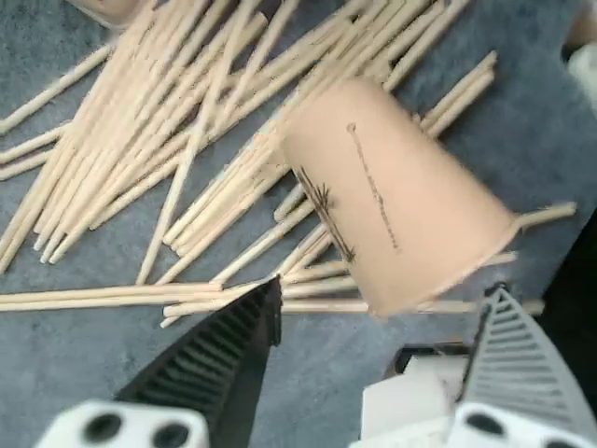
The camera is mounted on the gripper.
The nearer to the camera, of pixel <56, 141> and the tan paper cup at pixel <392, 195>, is the tan paper cup at pixel <392, 195>.
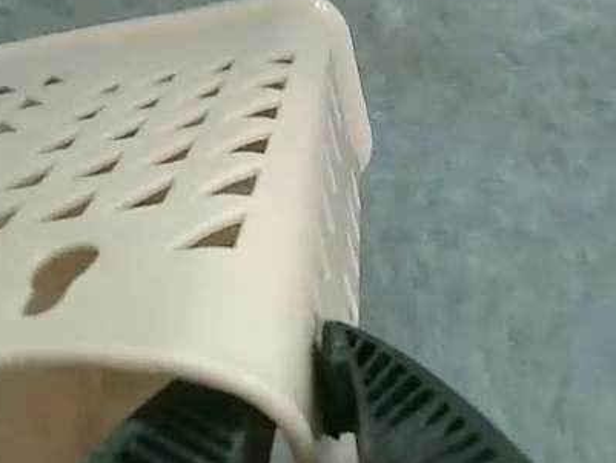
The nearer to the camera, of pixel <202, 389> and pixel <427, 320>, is pixel <202, 389>.
